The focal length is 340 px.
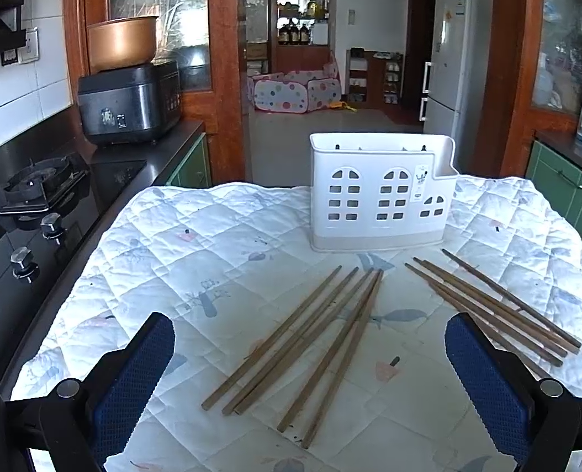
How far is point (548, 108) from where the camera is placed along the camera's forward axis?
3.662ft

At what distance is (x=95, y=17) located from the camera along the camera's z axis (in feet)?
2.90

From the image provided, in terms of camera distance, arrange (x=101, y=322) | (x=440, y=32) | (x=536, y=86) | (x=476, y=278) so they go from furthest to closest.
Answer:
(x=440, y=32), (x=536, y=86), (x=476, y=278), (x=101, y=322)

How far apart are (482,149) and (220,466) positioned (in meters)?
1.64

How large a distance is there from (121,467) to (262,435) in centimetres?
12.7

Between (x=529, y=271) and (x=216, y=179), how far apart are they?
3.611ft

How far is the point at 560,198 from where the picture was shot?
1.02 meters

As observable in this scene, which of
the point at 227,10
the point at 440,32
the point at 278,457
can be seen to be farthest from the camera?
the point at 440,32

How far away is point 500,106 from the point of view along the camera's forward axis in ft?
3.94

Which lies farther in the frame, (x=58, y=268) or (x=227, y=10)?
(x=227, y=10)

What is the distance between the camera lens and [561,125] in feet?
3.70

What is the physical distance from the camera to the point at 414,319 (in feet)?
1.14

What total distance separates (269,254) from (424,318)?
0.697 ft

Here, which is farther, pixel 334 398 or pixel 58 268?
pixel 58 268

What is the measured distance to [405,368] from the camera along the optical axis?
0.971ft

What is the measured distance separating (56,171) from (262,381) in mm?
711

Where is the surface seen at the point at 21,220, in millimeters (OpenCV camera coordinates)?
(-595, -25, 575)

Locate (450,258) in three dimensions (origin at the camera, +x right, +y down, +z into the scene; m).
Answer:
(0.217, 0.033, 0.430)

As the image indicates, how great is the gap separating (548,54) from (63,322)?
5.807ft

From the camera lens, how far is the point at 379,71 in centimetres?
398.9

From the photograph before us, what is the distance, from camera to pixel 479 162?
1453mm

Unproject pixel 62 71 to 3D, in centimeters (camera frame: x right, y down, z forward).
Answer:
(-84.5, -58.2, 92.7)

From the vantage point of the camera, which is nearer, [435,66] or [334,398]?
[334,398]
